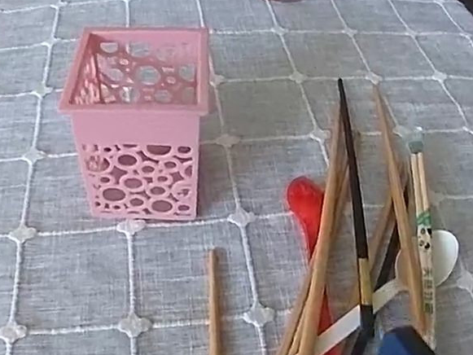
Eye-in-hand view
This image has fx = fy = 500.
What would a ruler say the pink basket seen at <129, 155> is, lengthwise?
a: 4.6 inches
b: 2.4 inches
a
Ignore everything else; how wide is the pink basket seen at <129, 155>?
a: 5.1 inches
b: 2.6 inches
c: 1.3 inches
b
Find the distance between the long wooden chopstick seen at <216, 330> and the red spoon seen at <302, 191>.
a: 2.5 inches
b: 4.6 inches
b
